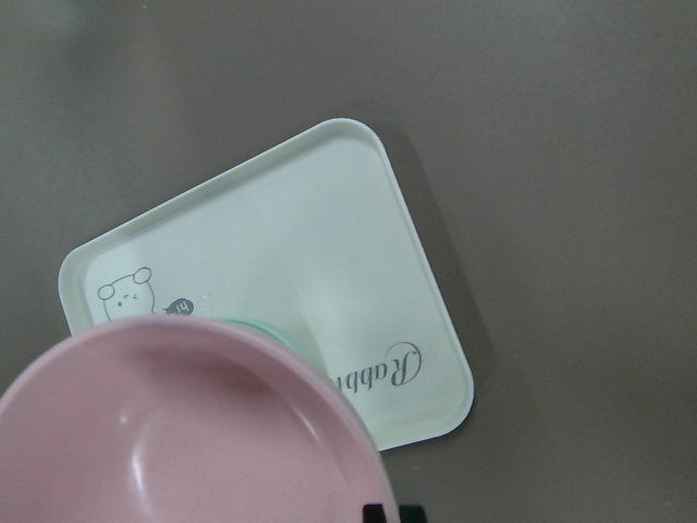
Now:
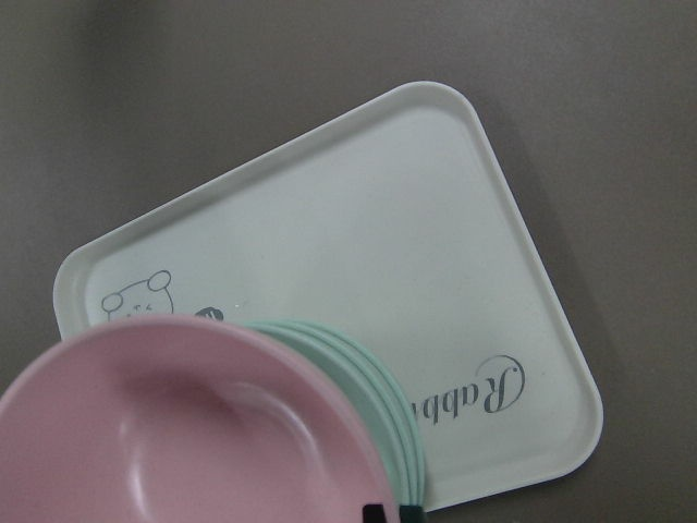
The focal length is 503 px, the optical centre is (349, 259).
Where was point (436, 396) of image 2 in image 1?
[355, 372]
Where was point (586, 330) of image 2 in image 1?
[467, 324]
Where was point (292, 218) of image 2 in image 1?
[245, 227]
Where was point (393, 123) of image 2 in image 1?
[323, 151]
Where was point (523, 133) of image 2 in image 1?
[424, 163]
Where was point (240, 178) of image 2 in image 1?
[202, 192]
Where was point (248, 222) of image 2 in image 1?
[211, 230]
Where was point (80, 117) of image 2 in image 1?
[71, 134]
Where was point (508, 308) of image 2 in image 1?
[409, 305]
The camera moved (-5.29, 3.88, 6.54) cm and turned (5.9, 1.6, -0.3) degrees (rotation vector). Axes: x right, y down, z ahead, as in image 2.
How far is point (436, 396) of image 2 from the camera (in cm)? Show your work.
Match in image 1: (355, 372)
Lens distortion: small
Without the rotation = (355, 372) rotated by (-5.9, -1.6, 0.3) degrees = (340, 428)
Parallax in x = 340 − 436 = -96 px
Pixels from centre = 340 − 349 = -9 px
Depth = (focal length × move right − pixels from centre × move ahead) / parallax = (503 × (-5.29) − (-9) × 6.54) / (-96) = (-2660.87 − (-58.86)) / (-96) = -2602.01 / (-96) = 27.1 cm
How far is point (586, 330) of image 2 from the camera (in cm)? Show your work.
Match in image 1: (467, 324)
Lens distortion: small
Without the rotation = (467, 324) rotated by (-5.9, -1.6, 0.3) degrees = (454, 378)
Parallax in x = 454 − 586 = -132 px
Pixels from centre = 454 − 349 = 105 px
Depth = (focal length × move right − pixels from centre × move ahead) / parallax = (503 × (-5.29) − 105 × 6.54) / (-132) = (-2660.87 − 686.7) / (-132) = -3347.57 / (-132) = 25.4 cm
